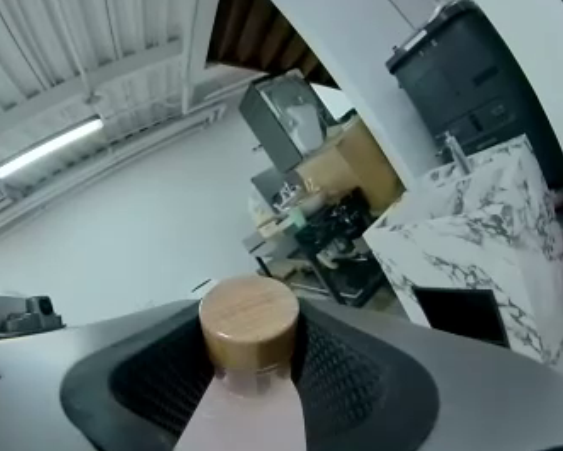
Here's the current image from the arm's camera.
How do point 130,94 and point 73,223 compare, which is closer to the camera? It's point 130,94.
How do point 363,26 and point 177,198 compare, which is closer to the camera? It's point 363,26.
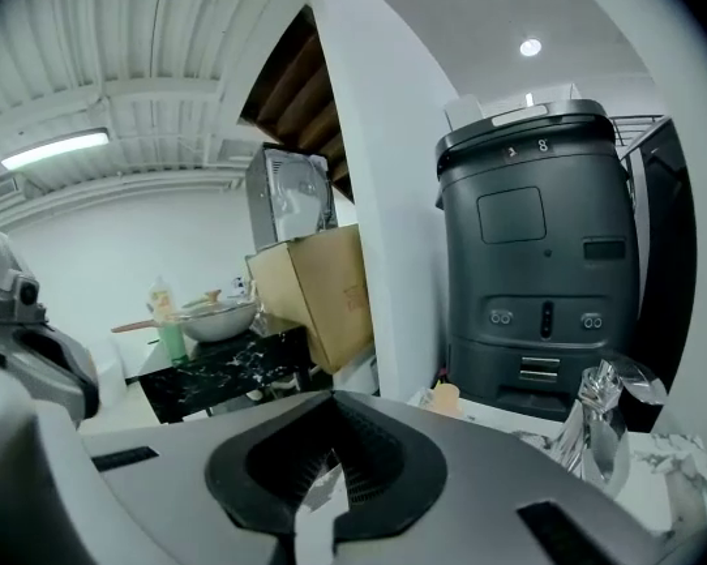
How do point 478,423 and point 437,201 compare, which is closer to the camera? It's point 478,423.
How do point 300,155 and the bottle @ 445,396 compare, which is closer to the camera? It's the bottle @ 445,396.
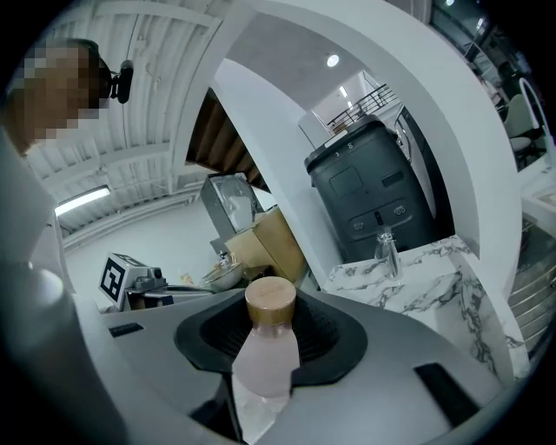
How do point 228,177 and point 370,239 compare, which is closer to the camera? It's point 370,239.
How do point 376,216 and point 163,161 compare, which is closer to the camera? It's point 376,216.
